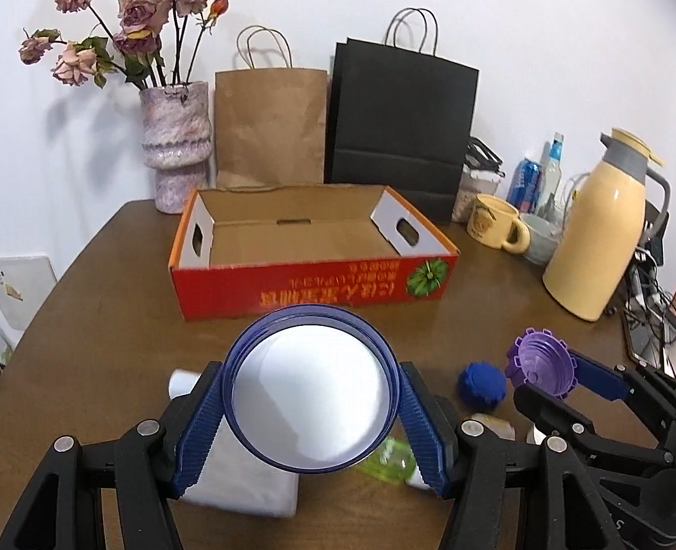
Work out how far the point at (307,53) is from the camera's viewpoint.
~0.471m
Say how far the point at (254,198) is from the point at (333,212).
~0.135m
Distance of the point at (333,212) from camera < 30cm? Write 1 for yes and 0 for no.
0
